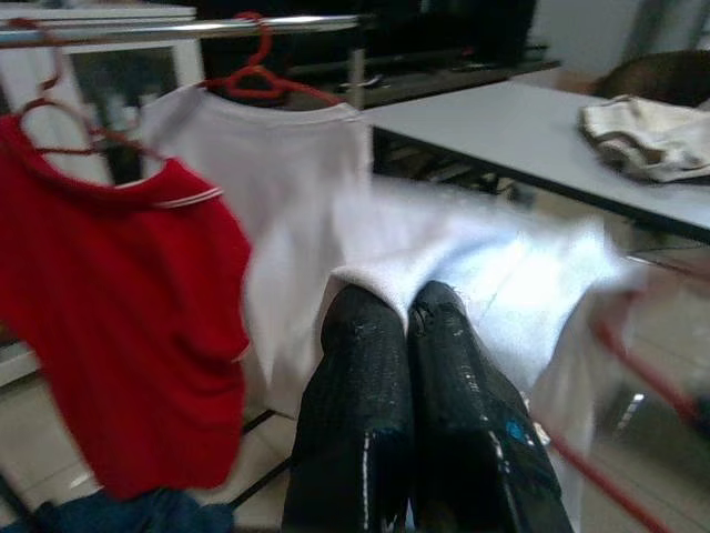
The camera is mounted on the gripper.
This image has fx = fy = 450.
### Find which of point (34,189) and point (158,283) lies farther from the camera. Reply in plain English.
Point (158,283) lies farther out.

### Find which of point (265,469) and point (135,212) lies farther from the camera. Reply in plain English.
Point (265,469) lies farther out.

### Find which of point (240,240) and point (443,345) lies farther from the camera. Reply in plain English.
Point (240,240) lies farther out.

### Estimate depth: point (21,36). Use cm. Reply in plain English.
42.6cm, roughly.

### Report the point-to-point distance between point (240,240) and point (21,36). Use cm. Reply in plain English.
Around 28.8cm.

